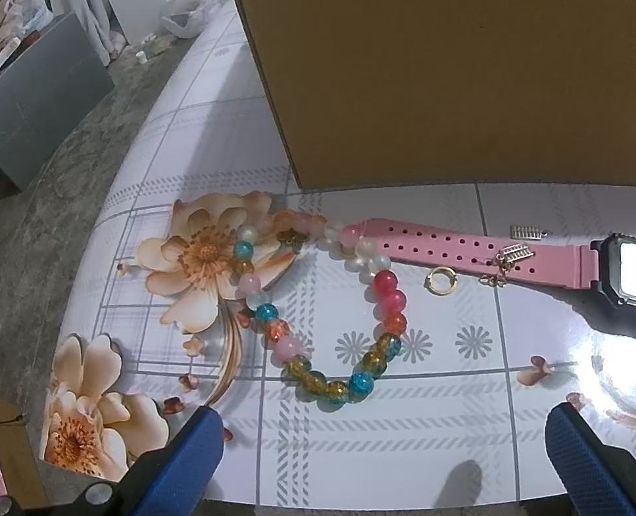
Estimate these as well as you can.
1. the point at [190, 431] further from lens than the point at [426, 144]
Nope.
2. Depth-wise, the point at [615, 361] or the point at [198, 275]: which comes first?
point at [615, 361]
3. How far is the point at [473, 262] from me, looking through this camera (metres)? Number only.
0.167
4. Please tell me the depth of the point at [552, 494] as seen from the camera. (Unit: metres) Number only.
0.111
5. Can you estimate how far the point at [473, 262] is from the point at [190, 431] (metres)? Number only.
0.132
